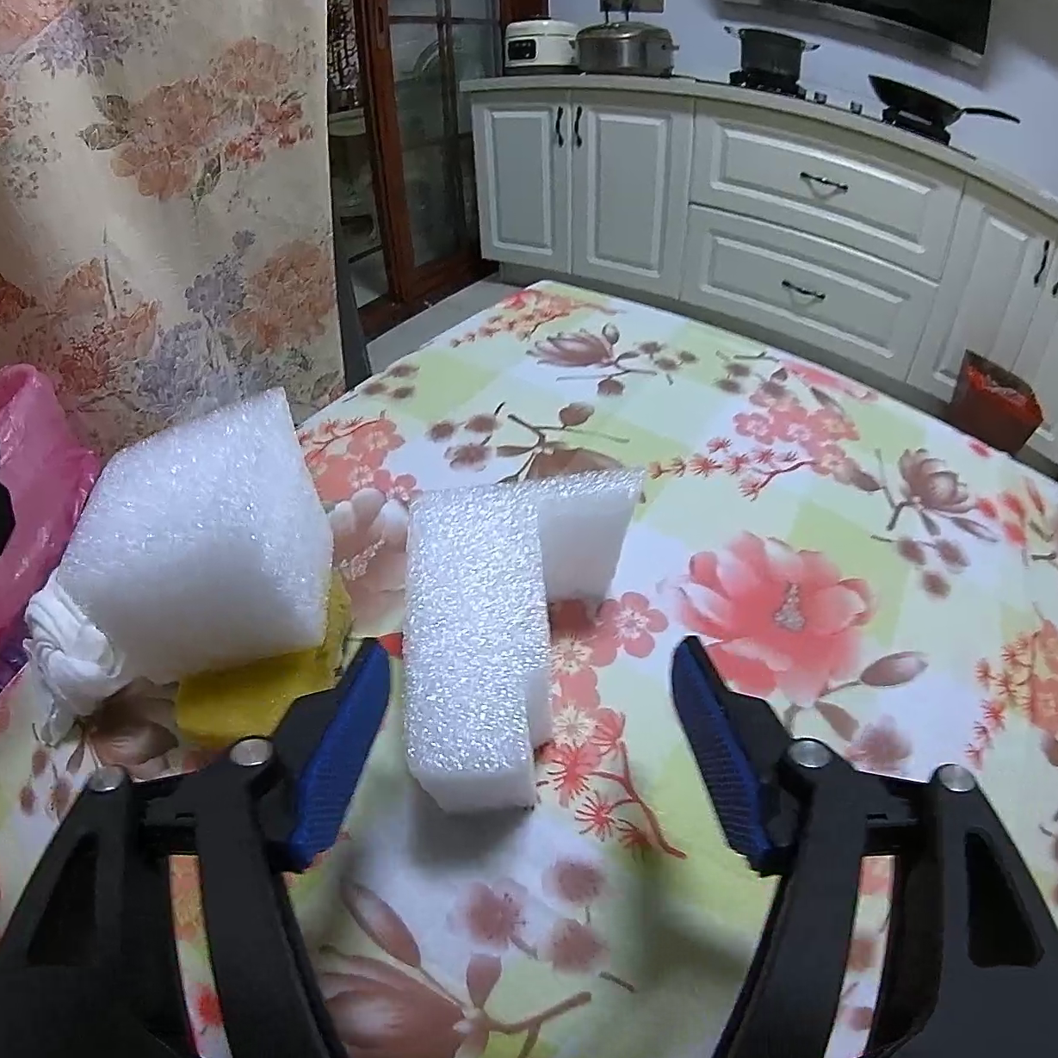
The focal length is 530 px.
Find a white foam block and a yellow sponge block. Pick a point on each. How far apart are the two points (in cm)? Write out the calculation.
White foam block: at (477, 649), depth ≈ 11.6 cm
Yellow sponge block: at (219, 708), depth ≈ 12.5 cm
Gap across the image ≈ 8.0 cm
Depth gap = 12.5 - 11.6 = 0.9 cm
Straight-line distance = √(gap across the image² + depth gap²) = √(8.0² + 0.9²) = 8.1 cm
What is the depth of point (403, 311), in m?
1.72
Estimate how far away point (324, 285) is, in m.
0.51
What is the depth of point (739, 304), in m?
1.37
